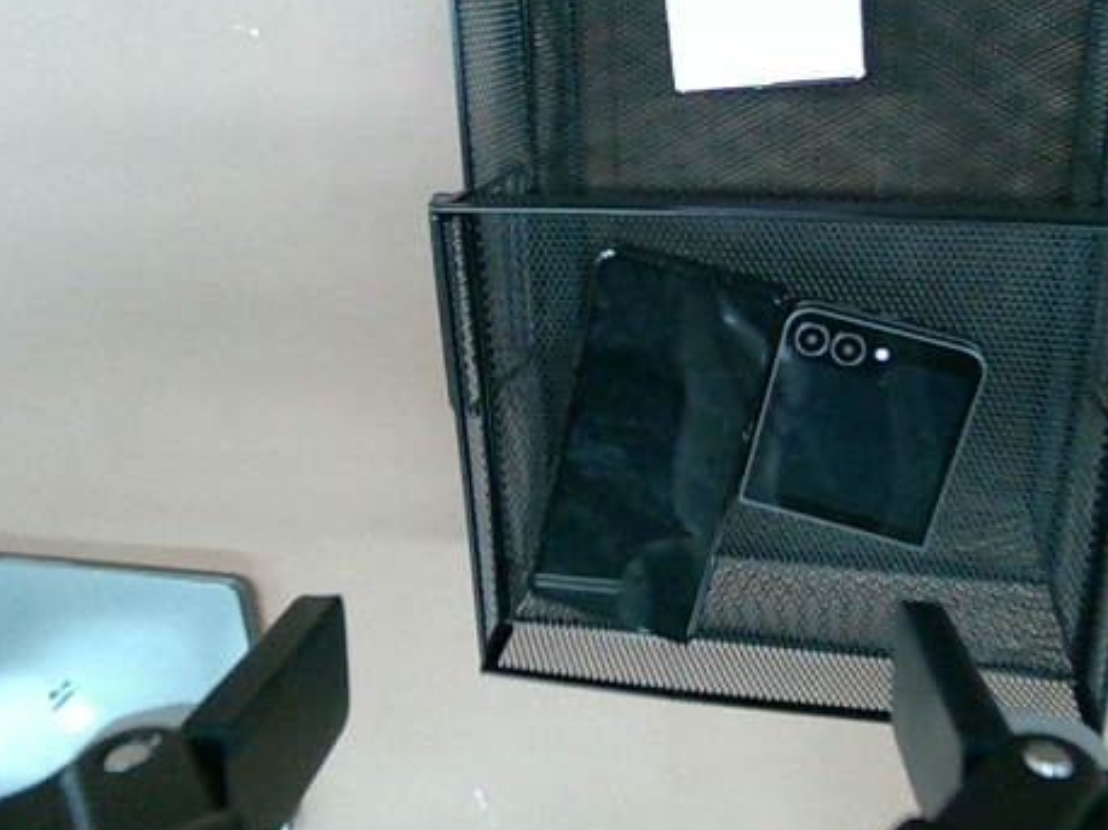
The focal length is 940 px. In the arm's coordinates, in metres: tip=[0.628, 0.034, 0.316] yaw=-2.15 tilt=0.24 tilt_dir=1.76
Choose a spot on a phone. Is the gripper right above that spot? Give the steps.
Phone: at (869, 400)
Going straight down, the gripper lands at: (745, 308)
Offset right in the image ≈ 0.045 m
Offset up in the image ≈ -0.032 m
Image right, in the arm's axes = (cos(yaw), sin(yaw)) = (cos(-2.15), sin(-2.15)) = (-0.547, -0.837)
Image up, in the arm's axes = (-sin(yaw), cos(yaw)) = (0.837, -0.547)
Move = offset right · image right + offset up · image up = 0.045 · (-0.547, -0.837) + (-0.032) · (0.837, -0.547) = (-0.051, -0.020) m
Target = tip + move = (0.628, 0.034) + (-0.051, -0.020) = (0.577, 0.014) m
Distance to move = √((-0.051)² + (-0.020)²) = 0.055 m
Lined up (within 0.02 m)? 0.055 ≥ 0.02, so no
